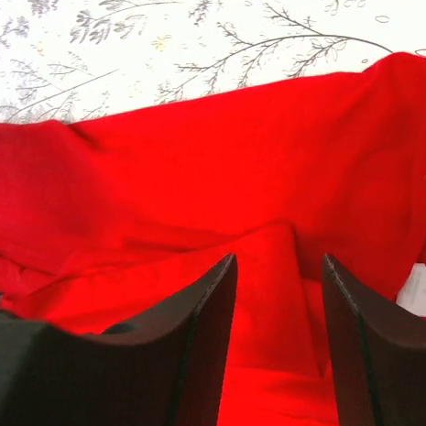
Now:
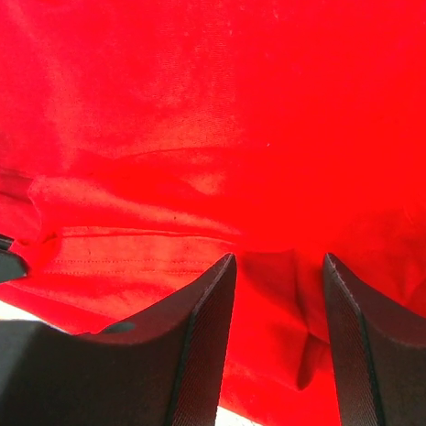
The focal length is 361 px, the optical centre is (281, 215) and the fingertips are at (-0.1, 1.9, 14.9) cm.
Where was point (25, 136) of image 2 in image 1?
[74, 228]
